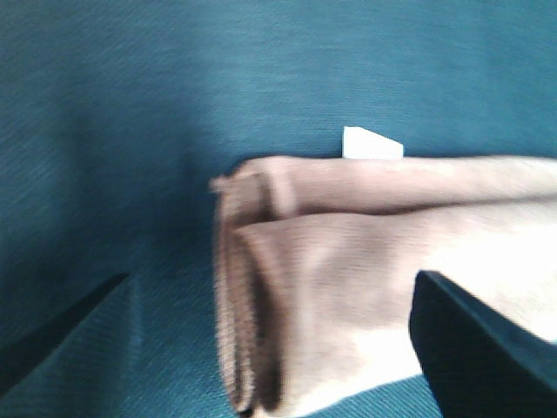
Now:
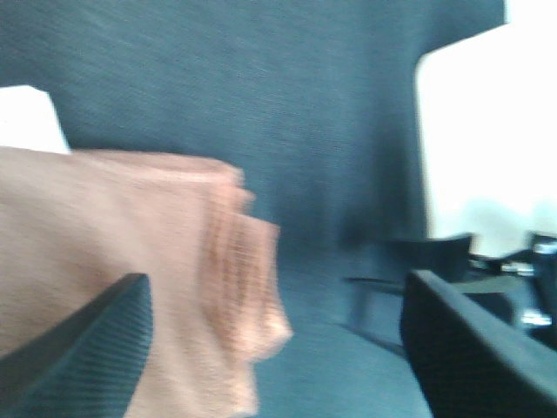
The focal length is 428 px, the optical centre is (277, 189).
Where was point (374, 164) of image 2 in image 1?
out of view
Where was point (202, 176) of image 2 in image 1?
out of view
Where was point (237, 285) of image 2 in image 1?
out of view
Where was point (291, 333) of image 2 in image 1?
out of view
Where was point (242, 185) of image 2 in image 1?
out of view
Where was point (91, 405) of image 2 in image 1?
on the gripper
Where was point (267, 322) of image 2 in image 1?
out of view
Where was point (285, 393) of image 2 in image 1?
out of view
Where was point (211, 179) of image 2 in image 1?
out of view
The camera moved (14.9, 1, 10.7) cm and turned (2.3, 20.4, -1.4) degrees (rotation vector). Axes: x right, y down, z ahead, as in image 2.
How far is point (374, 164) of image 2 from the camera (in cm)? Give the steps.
Match in image 1: out of view, so can't triangulate
Depth ≈ 33.6 cm
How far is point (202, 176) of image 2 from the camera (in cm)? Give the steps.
Match in image 1: out of view, so can't triangulate
Depth ≈ 21.8 cm
